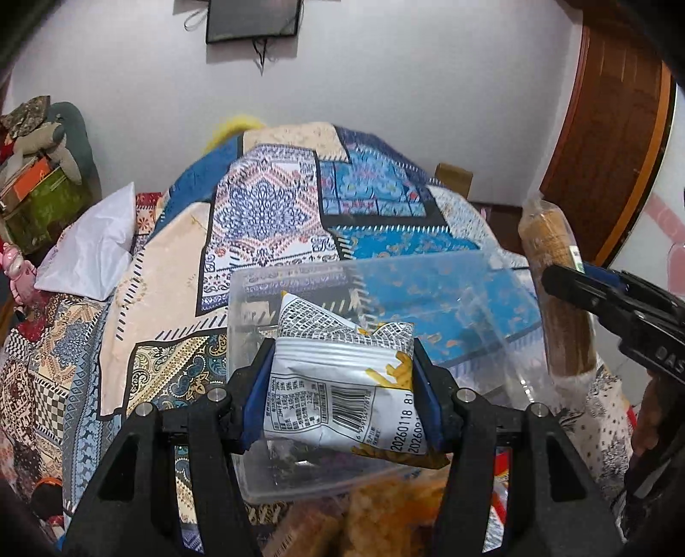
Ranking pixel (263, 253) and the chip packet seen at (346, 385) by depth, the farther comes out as pixel (263, 253).
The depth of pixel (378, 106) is 1122 millimetres.
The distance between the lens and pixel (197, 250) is 306 millimetres.
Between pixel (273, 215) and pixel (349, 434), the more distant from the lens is pixel (273, 215).
